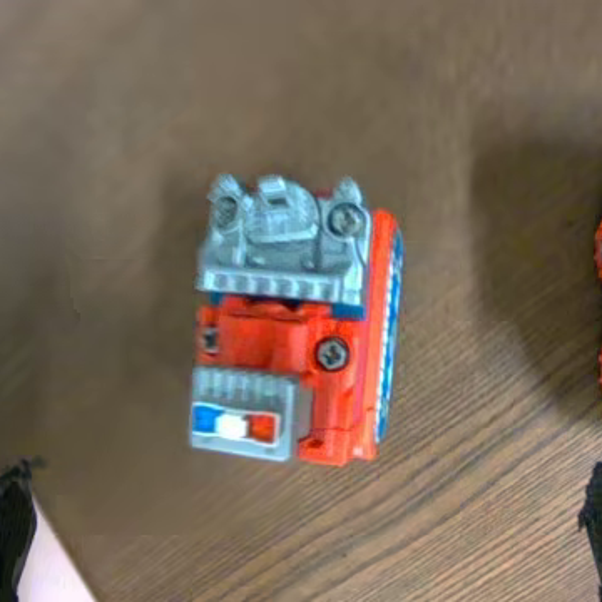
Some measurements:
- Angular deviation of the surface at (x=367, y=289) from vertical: 10 deg
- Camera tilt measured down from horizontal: 74 deg
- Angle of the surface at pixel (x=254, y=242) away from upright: 83 deg
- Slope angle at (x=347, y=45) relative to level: 0 deg
